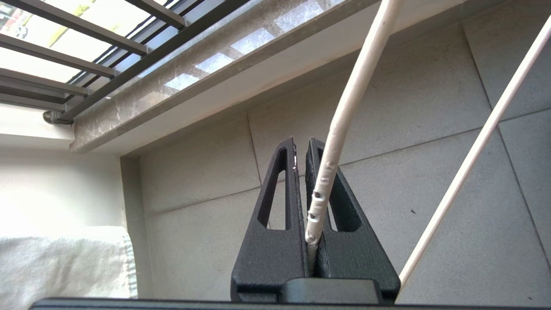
how far away is the spot at pixel column 431, row 113 from the camera in this shot
[A] 25.3 inches [B] 42.5 inches
Answer: [A]
Is the spot at pixel column 485, row 97 further away from the camera than the spot at pixel column 36, row 273?
[A] No [B] Yes
Answer: [B]
Camera distance of the spot at pixel column 128, row 197?
[A] 175.2 inches [B] 43.6 inches [C] 87.4 inches
Answer: [B]
If I'm looking through this camera, how far away is the spot at pixel column 370, row 96?
[A] 27.9 inches [B] 7.9 inches [C] 14.8 inches
Answer: [A]
